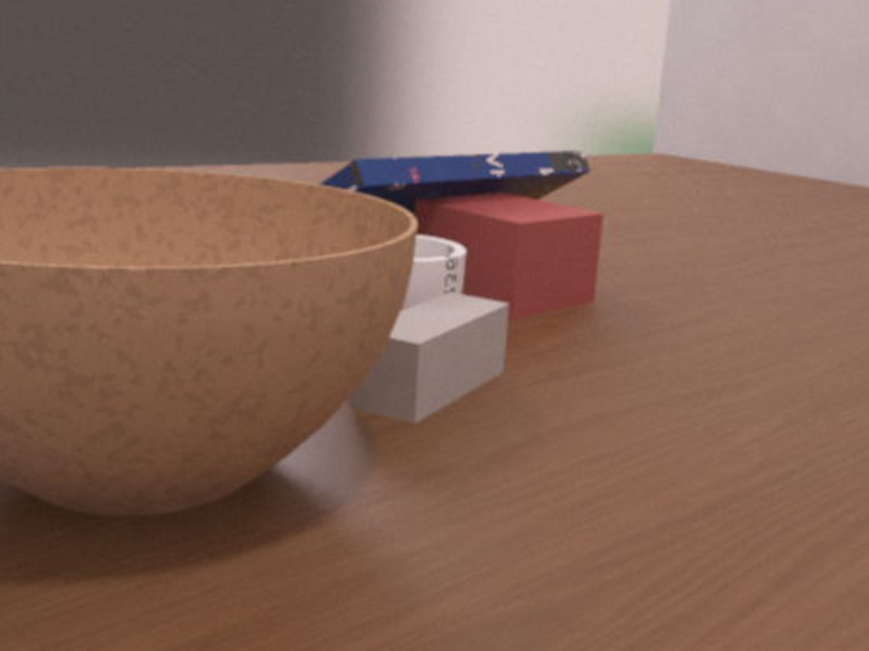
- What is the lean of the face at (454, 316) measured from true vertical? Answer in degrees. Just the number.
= 89
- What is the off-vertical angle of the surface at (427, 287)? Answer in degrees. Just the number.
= 2
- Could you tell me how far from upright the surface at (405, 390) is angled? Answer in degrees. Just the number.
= 0
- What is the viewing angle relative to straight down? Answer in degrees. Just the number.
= 74
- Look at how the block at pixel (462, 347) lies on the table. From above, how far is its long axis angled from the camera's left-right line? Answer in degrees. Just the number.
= 61
